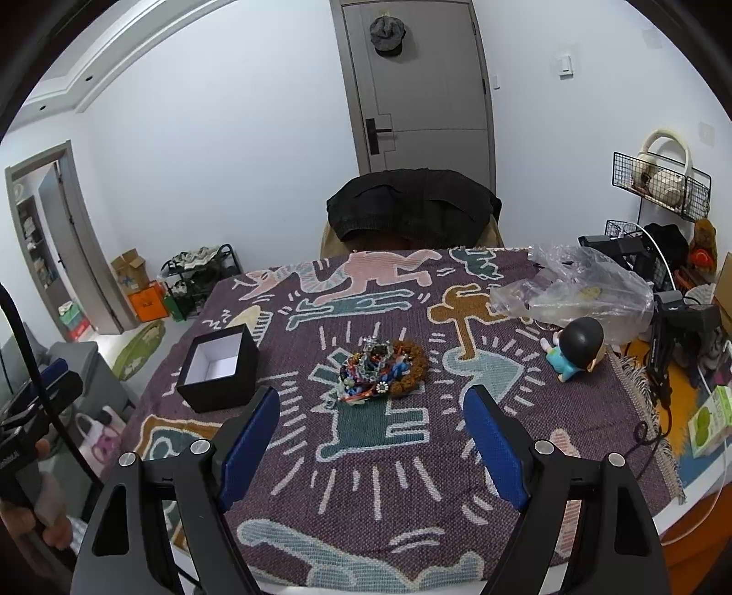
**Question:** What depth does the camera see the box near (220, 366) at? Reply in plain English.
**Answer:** The box near (220, 366) sits 0.42 m from the camera.

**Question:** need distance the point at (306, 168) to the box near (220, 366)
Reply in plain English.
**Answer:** The actual distance between the point at (306, 168) and the box near (220, 366) is close to 1.57 m.

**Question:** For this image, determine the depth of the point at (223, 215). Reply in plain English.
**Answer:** Along the camera's viewing axis, the point at (223, 215) is 1.76 m out.

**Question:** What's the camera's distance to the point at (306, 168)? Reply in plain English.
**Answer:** The depth of the point at (306, 168) is 1.60 m.

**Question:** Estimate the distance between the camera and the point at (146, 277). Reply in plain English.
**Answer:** The image puts the point at (146, 277) at a depth of 2.01 m.

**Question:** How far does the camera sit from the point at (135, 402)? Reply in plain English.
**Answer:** In camera coordinates, the point at (135, 402) has a depth of 1.32 m.

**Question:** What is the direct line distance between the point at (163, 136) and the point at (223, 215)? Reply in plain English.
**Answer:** A straight line from the point at (163, 136) to the point at (223, 215) would be 0.86 m long.

